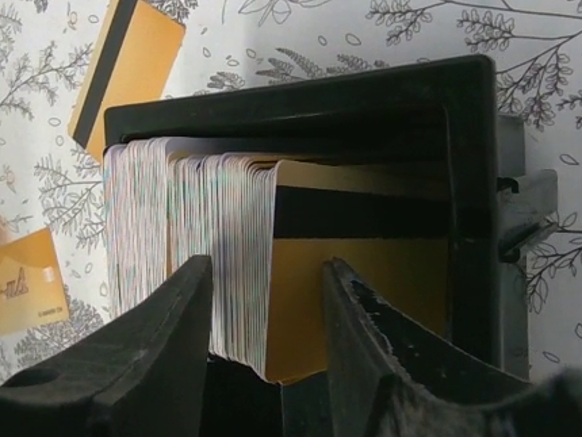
How much left-right adjustment before the fingers are lined up with the gold card seen at (22, 283) in cm?

Taken left-right from the claw, the gold card seen at (22, 283) is located 15.1 cm left.

What's the distance from my viewpoint to the gold card seen at (22, 283) in cm?

The gold card seen at (22, 283) has a depth from the camera of 35.8 cm.

